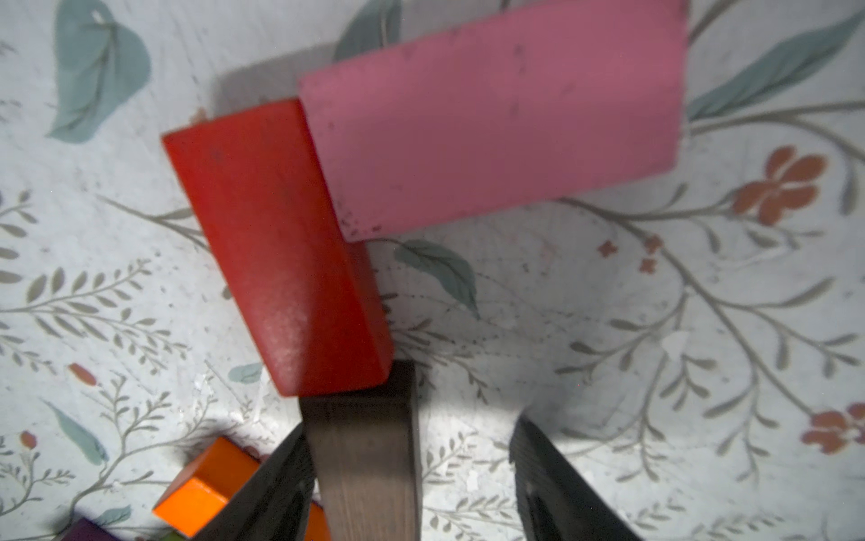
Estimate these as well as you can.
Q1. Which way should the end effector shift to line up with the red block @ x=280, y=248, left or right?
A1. left

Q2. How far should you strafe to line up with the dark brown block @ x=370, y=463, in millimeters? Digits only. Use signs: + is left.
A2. +14

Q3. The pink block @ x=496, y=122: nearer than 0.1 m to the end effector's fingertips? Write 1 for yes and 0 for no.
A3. 1

